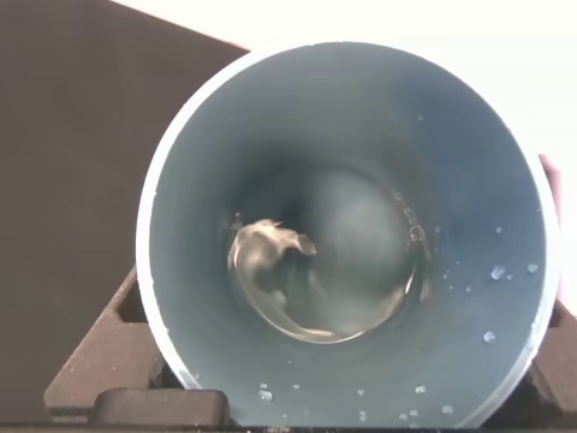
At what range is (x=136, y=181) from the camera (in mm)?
340

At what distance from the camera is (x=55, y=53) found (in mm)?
359

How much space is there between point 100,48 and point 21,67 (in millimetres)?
69

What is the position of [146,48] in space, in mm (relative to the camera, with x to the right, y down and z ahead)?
(-137, -162, 380)

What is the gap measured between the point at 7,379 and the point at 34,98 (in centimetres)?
23.0

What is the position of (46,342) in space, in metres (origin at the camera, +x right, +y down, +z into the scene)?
(-0.181, 0.094, 0.292)

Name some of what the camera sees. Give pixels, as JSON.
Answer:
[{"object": "little water", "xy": [323, 271]}, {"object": "cup", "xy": [215, 349]}]

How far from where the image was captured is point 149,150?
0.351 metres

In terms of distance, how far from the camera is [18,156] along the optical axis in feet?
1.069

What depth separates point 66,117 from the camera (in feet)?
1.129

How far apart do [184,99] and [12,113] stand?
14.4 cm

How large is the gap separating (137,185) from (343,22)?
0.832 feet

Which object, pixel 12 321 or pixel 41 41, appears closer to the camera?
pixel 12 321

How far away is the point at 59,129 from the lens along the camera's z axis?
34.0 centimetres

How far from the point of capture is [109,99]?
14.06 inches

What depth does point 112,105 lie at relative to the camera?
0.356m

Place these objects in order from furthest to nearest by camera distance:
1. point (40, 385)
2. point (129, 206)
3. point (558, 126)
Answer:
point (558, 126) → point (129, 206) → point (40, 385)

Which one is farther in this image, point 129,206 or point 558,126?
point 558,126
